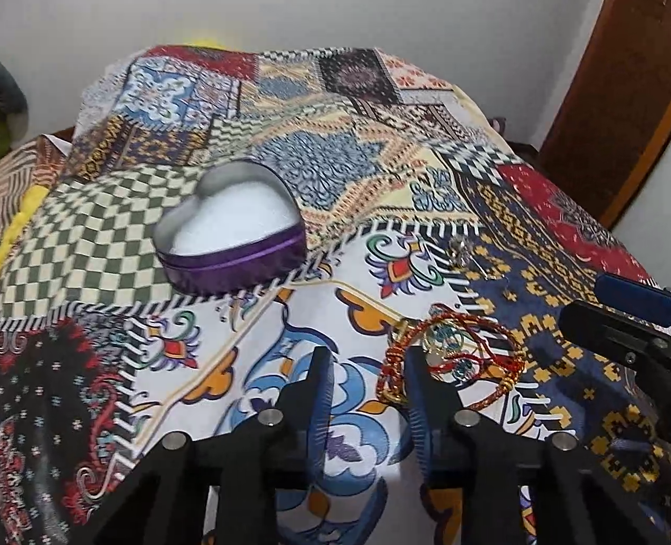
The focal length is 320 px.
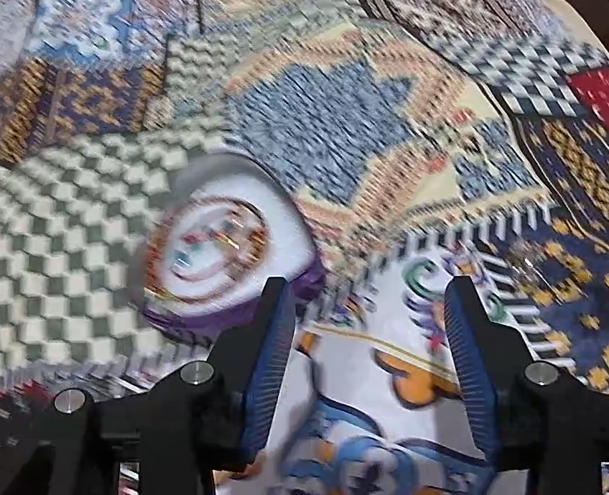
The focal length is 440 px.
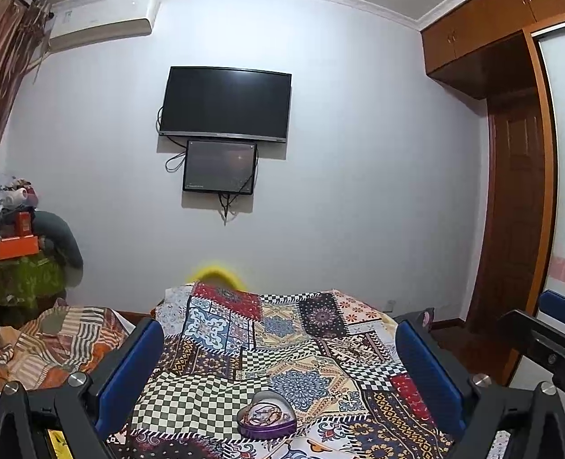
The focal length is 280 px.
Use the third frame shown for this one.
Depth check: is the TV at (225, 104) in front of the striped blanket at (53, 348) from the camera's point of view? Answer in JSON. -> {"estimate": false}
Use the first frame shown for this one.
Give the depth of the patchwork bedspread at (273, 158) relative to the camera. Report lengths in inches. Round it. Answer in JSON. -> {"estimate_in": 11}
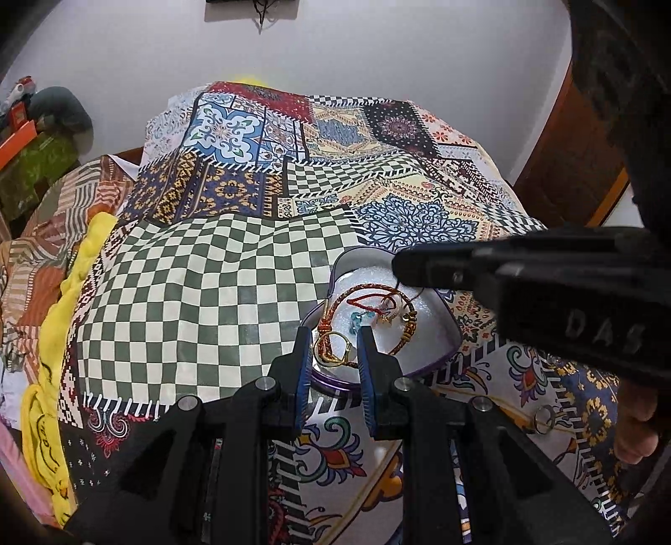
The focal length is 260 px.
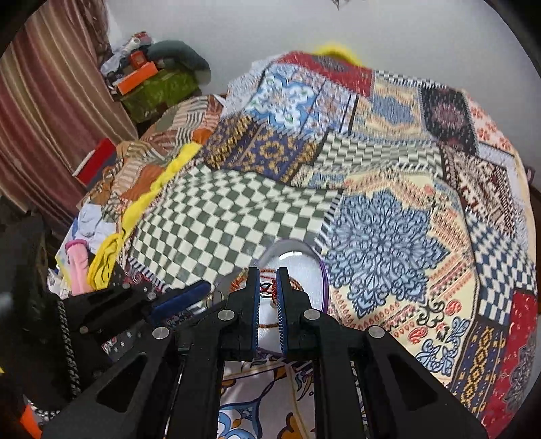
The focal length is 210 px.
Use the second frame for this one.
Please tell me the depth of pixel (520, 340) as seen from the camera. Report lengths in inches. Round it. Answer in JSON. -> {"estimate_in": 3}
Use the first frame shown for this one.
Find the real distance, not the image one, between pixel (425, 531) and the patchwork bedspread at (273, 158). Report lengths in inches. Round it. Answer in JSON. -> {"estimate_in": 11}
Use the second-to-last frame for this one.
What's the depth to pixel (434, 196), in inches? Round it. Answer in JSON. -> {"estimate_in": 11}
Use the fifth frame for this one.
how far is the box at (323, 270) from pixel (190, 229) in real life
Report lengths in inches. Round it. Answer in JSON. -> {"estimate_in": 6}
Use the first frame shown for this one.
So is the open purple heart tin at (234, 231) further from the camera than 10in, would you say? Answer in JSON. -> {"estimate": false}
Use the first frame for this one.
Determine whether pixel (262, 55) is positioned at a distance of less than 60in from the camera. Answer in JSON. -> {"estimate": true}
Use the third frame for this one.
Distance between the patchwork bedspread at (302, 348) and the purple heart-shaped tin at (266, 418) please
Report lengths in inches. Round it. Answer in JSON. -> {"estimate_in": 11}
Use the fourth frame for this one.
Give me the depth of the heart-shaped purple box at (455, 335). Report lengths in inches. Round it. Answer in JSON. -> {"estimate_in": 6}
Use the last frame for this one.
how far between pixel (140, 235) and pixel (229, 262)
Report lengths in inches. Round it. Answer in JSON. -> {"estimate_in": 6}
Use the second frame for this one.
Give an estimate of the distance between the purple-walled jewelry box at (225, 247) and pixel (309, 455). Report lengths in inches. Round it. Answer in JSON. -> {"estimate_in": 4}
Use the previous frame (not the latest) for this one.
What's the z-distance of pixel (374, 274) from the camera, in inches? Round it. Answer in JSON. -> {"estimate_in": 7}
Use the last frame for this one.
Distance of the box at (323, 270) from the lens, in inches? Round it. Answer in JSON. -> {"estimate_in": 6}
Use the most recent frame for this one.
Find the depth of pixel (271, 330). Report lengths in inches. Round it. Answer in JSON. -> {"estimate_in": 6}
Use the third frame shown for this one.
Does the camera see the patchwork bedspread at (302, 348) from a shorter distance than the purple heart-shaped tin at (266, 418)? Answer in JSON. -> {"estimate": false}
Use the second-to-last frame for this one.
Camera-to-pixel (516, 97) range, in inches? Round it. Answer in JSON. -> {"estimate_in": 45}
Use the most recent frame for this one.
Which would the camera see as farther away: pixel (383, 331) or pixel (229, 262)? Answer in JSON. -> {"estimate": "pixel (229, 262)"}
